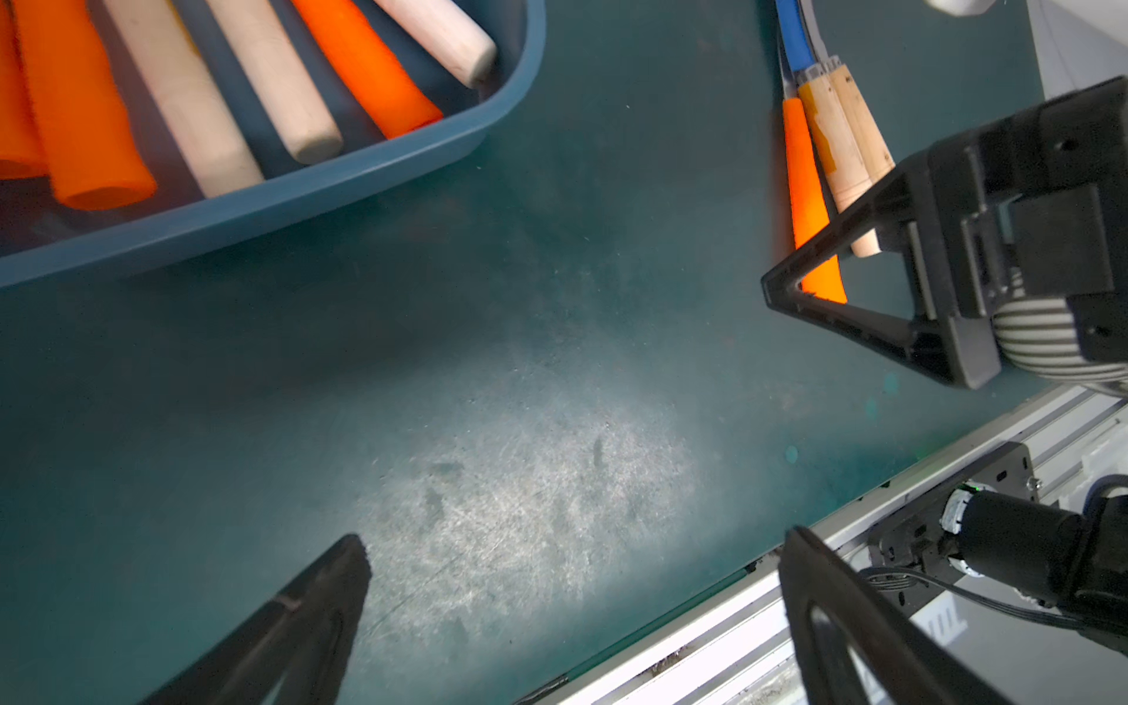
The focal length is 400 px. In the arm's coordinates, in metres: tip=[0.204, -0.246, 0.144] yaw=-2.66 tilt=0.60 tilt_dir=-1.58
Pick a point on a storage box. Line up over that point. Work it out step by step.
Storage box: pixel (305, 189)
Going straight down, the gripper lands at: (486, 451)
Offset right in the image ≈ -0.073 m
Offset up in the image ≈ 0.104 m
Image right, in the arm's axes = (cos(yaw), sin(yaw)) = (cos(-2.66), sin(-2.66)) = (-0.886, -0.463)
Image up, in the arm's axes = (-sin(yaw), cos(yaw)) = (0.463, -0.886)
Move = offset right × image right + offset up × image up = -0.073 × (-0.886, -0.463) + 0.104 × (0.463, -0.886) = (0.113, -0.058) m
Goal = tip + move = (0.204, -0.246) + (0.113, -0.058) = (0.317, -0.304) m
Distance to move = √(0.113² + (-0.058)²) = 0.127 m
Lined up to begin with (within 0.02 m)? 0.127 ≥ 0.02, so no
